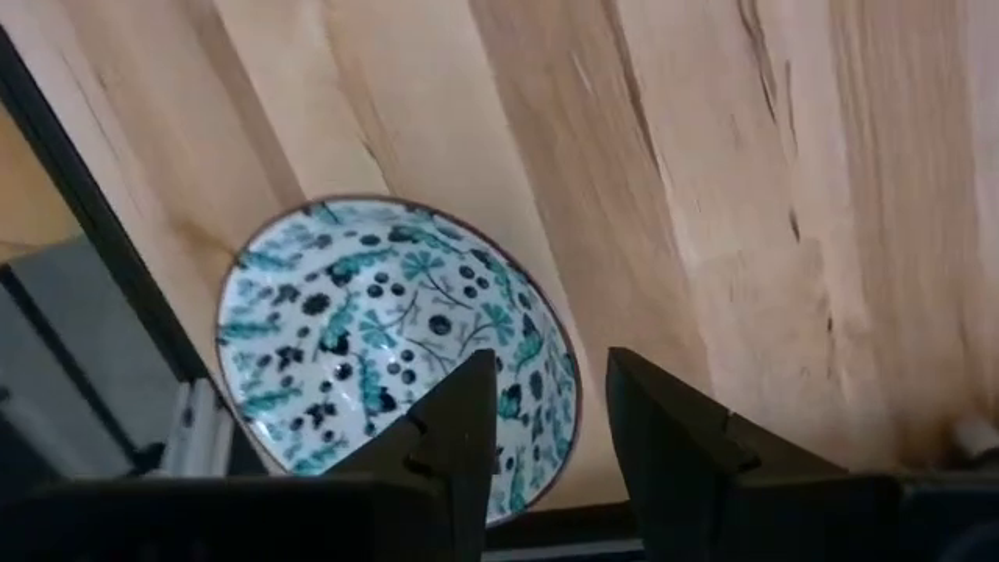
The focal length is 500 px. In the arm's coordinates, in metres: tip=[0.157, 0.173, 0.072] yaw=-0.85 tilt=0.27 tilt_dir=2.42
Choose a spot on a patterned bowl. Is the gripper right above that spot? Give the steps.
Patterned bowl: at (372, 289)
Spot straight below the gripper: (602, 241)
Error right in the picture ≈ -0.093 m
Error up in the picture ≈ -0.026 m
Picture right, in the arm's axes = (cos(yaw), sin(yaw)) = (cos(-0.85), sin(-0.85)) = (0.660, -0.751)
Picture up, in the arm's axes = (-sin(yaw), cos(yaw)) = (0.751, 0.660)
Move = error right × picture right + error up × picture up = -0.093 × (0.660, -0.751) + (-0.026) × (0.751, 0.660) = (-0.081, 0.053) m
New position = tip + move = (0.157, 0.173) + (-0.081, 0.053) = (0.076, 0.226) m
Length of the move = √((-0.081)² + 0.053²) = 0.097 m
Lined up (within 0.02 m)? 0.097 ≥ 0.02, so no
